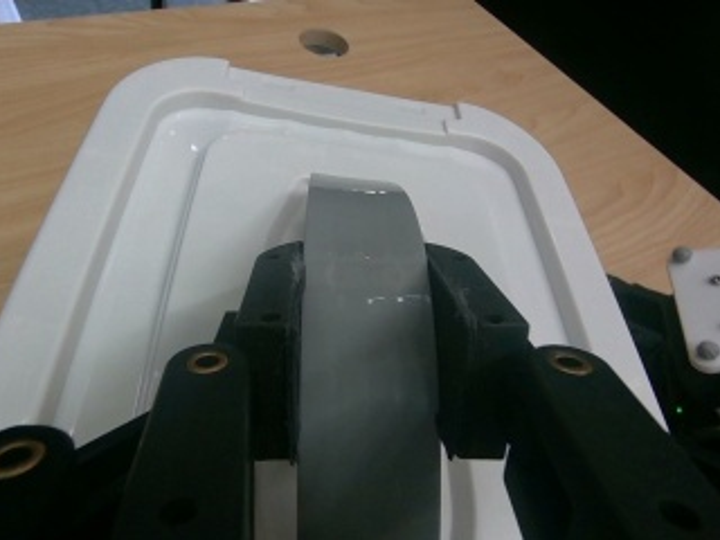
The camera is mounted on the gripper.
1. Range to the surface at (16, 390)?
4 inches
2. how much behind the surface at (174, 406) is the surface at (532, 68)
19 inches
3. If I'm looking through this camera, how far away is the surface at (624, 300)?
10 inches
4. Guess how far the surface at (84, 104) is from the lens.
14 inches
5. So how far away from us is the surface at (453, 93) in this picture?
19 inches
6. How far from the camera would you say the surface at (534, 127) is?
19 inches
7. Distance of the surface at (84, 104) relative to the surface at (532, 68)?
18 inches
